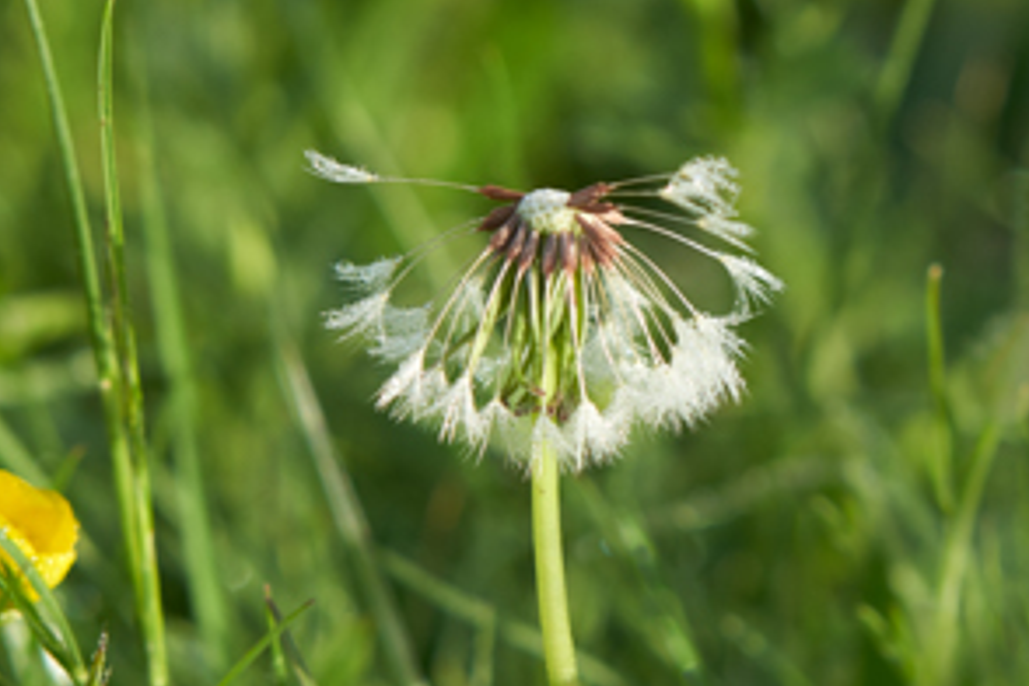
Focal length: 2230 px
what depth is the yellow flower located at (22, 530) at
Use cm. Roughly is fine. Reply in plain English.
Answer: Approximately 20 centimeters.
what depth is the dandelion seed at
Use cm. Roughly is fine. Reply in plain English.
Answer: Approximately 18 centimeters.
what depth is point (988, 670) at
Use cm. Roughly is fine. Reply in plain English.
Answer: Approximately 26 centimeters.
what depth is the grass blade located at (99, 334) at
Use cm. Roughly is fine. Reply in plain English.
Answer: Approximately 21 centimeters.
